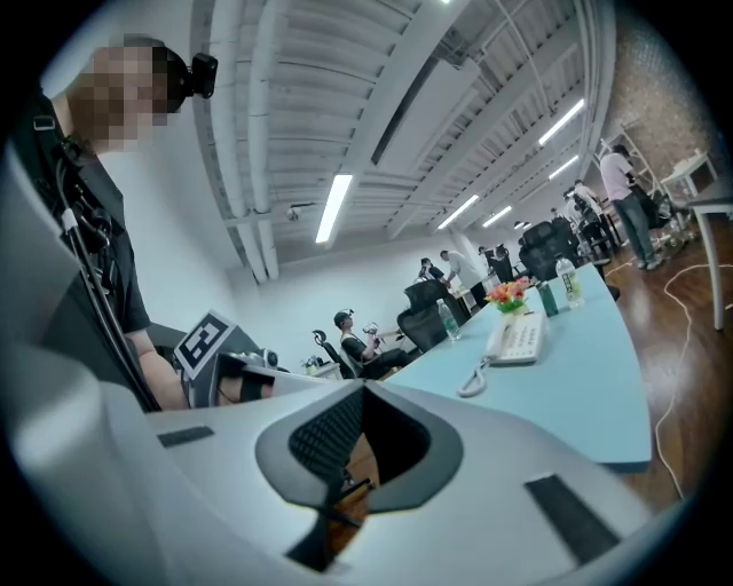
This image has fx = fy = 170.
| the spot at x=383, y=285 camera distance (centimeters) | 358 |
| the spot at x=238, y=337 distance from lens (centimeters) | 15 |
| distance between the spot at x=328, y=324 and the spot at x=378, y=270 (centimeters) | 154 |
